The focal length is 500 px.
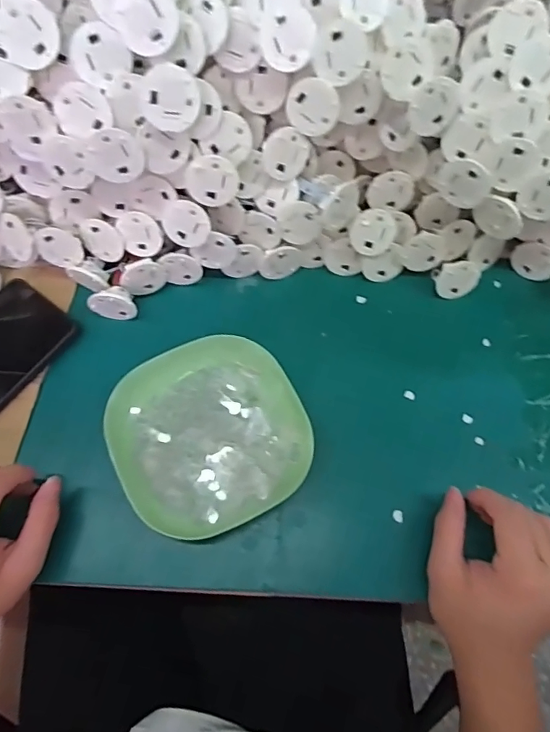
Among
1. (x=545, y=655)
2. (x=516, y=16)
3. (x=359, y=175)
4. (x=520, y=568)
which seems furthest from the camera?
(x=545, y=655)

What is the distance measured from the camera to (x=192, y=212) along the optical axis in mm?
386

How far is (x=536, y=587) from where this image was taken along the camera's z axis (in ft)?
1.005

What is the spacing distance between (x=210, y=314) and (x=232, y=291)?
30mm

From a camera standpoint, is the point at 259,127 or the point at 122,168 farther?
the point at 259,127

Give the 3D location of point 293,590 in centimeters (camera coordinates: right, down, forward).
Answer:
(1.3, 16.3, 35.9)

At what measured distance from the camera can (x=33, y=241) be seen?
0.400 meters

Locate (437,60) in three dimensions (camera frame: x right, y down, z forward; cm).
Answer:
(12.1, -22.9, 37.1)

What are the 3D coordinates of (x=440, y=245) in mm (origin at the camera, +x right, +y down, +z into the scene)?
(144, -105, 431)

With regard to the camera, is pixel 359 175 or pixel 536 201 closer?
pixel 536 201

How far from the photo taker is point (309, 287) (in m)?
0.460

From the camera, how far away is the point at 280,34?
0.340 meters

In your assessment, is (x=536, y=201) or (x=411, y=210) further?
(x=411, y=210)

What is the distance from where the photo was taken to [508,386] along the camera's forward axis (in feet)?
1.393

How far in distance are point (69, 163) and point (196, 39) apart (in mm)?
121

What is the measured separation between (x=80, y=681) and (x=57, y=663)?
0.033 meters

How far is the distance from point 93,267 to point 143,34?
0.606 feet

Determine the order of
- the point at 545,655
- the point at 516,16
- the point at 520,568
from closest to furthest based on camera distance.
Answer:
the point at 520,568 → the point at 516,16 → the point at 545,655

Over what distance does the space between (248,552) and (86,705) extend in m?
0.358

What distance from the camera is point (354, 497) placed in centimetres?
38.9

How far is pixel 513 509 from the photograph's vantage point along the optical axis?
0.341 meters

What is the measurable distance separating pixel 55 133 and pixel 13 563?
0.965 ft

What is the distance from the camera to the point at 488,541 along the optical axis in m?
0.333
